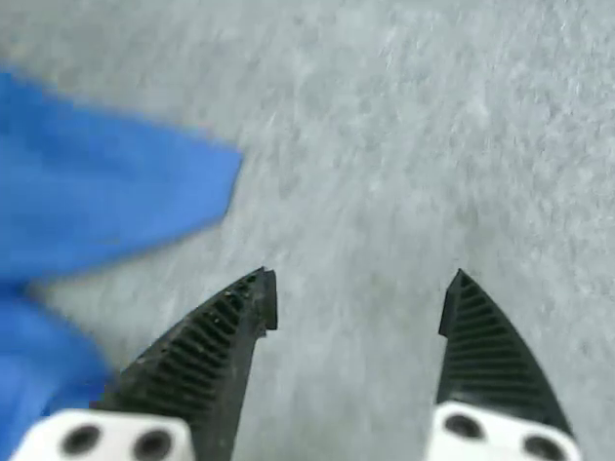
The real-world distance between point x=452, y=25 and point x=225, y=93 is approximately 12 centimeters.
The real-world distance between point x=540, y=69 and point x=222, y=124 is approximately 17 centimeters.
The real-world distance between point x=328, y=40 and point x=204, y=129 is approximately 7 centimeters.
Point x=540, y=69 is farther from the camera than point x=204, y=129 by 3 centimeters.
